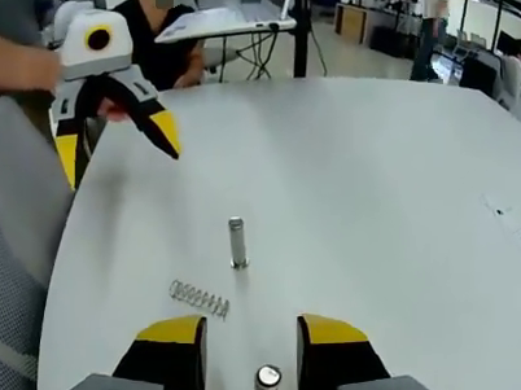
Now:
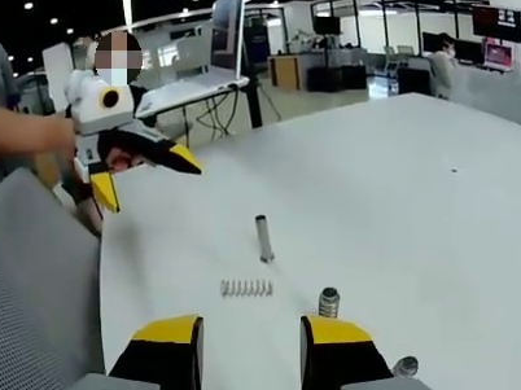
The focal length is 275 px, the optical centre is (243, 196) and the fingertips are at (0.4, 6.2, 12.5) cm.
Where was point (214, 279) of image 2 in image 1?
[169, 276]
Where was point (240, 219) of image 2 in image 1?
[228, 204]
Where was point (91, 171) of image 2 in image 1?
[59, 130]
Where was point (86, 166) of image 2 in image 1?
[56, 122]
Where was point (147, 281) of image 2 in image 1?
[114, 250]
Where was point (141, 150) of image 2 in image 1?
[128, 108]
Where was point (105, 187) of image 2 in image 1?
[66, 154]
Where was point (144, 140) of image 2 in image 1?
[132, 96]
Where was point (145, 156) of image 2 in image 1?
[130, 115]
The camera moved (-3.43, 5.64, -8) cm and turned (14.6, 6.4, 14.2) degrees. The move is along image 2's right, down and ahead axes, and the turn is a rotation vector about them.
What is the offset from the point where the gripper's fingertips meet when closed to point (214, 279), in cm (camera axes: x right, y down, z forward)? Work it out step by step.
In image 1: (169, 276)
Lens distortion: small
Without the rotation = (169, 276) rotated by (-14.6, -6.4, -14.2) degrees = (159, 388)
Disparity in y = 388 − 279 = 109 px
Pixels from centre = 388 − 196 = 192 px
Depth = (focal length × move down − pixels from centre × move ahead) ÷ disparity = (275 × 5.64 − 192 × (-8)) ÷ 109 = (1551 − (-1536)) ÷ 109 = 3087 ÷ 109 = 28.3 cm
Right of the camera ≈ -3.1 cm
Down from the camera ≈ 8.9 cm
From the fingertips = (right, down, depth) − fingertips = (-3.1, 8.9, 28.3) − (0.4, 6.2, 12.5) = (-3.5, 2.7, 15.8) cm
Would closing now pinch that exact spot? no
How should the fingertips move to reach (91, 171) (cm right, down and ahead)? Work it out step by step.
In image 1: (59, 130)
Lens distortion: too large to triangulate
Depth ≈ 25.8 cm
Right of the camera ≈ -16.1 cm
Down from the camera ≈ -2.6 cm
From the fingertips = (right, down, depth) − fingertips = (-16.1, -2.6, 25.8) − (0.4, 6.2, 12.5) = (-16.5, -8.8, 13.3) cm
Would closing now pinch that exact spot? no
